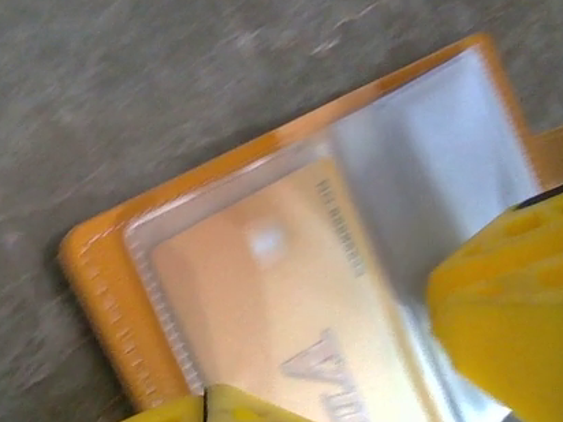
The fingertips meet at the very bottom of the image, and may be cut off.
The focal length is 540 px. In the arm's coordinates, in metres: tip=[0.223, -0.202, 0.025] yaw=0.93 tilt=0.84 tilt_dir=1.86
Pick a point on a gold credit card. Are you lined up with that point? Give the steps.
Gold credit card: pixel (273, 284)
Spot straight below the gripper: (169, 405)
Offset right in the picture ~ 0.020 m
Offset up in the picture ~ 0.024 m
Picture right, in the arm's axes = (cos(yaw), sin(yaw)) = (cos(0.93), sin(0.93)) = (0.598, 0.802)
Picture up, in the arm's axes = (-sin(yaw), cos(yaw)) = (-0.802, 0.598)
Move = offset right * picture right + offset up * picture up = 0.020 * (0.598, 0.802) + 0.024 * (-0.802, 0.598) = (-0.007, 0.030) m
New position = tip + move = (0.223, -0.202) + (-0.007, 0.030) = (0.216, -0.172) m
Distance to move = sqrt((-0.007)**2 + 0.030**2) = 0.031 m
Lined up (within 0.02 m)? 0.031 >= 0.02, so no
